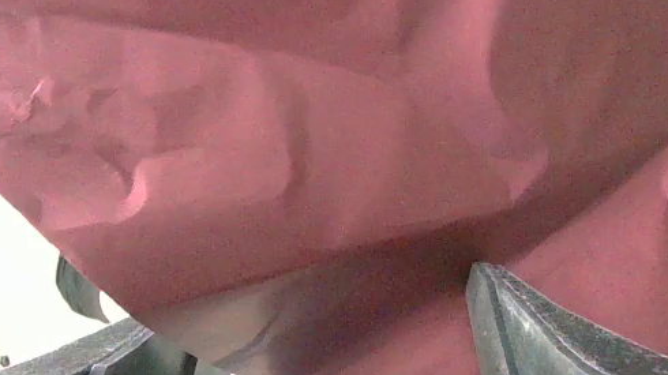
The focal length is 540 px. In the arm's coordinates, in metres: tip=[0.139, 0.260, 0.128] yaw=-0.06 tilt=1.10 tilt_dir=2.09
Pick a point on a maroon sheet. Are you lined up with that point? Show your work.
Maroon sheet: at (276, 101)
Going straight down, the gripper lands at: (556, 247)
Offset right in the picture ≈ 0.021 m (measured in the arm's xy plane; from this camera angle, the point appears left of the landing spot)
Offset up in the picture ≈ 0.042 m
Picture right, in the arm's axes = (cos(yaw), sin(yaw)) = (cos(-0.06), sin(-0.06)) = (0.998, -0.060)
Picture up, in the arm's axes = (-sin(yaw), cos(yaw)) = (0.060, 0.998)
Move = offset right × picture right + offset up × picture up = 0.021 × (0.998, -0.060) + 0.042 × (0.060, 0.998) = (0.023, 0.041) m
Target = tip + move = (0.139, 0.260) + (0.023, 0.041) = (0.162, 0.301) m
Distance to move = √(0.023² + 0.041²) = 0.047 m
Lined up (within 0.02 m)? 0.047 ≥ 0.02, so no
